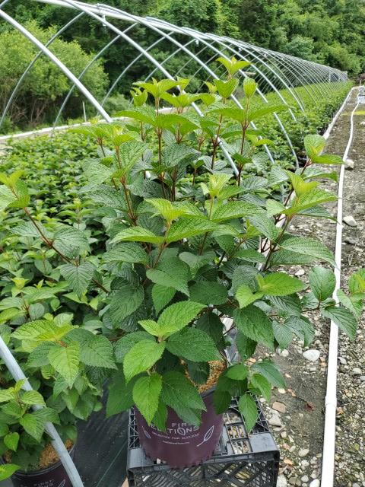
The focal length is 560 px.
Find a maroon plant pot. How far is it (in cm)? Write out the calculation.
Location: (182, 437)
Edges: (141, 446), (222, 428)
Size in pixels = sqrt((222 - 141)^2 + (446 - 428)^2) = 83 px
True size: about 24.2 cm
Depth = focal length * true size / size in pixels = 560 * 24.2 / 83 = 163.3 cm
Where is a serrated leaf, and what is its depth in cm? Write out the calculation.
Location: (309, 248)
Edges: (280, 242), (332, 256)
Size in pixels = sqrt((332 - 280)^2 + (256 - 242)^2) = 54 px
True size: about 12.6 cm
Depth = focal length * true size / size in pixels = 560 * 12.6 / 54 = 130.7 cm
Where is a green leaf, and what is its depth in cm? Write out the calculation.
Location: (192, 345)
Edges: (167, 338), (218, 353)
Size in pixels = sqrt((218 - 167)^2 + (353 - 338)^2) = 53 px
True size: about 12.1 cm
Depth = focal length * true size / size in pixels = 560 * 12.1 / 53 = 127.8 cm
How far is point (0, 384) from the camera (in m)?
1.862
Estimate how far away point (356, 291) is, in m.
1.431
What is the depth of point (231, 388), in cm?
148.1
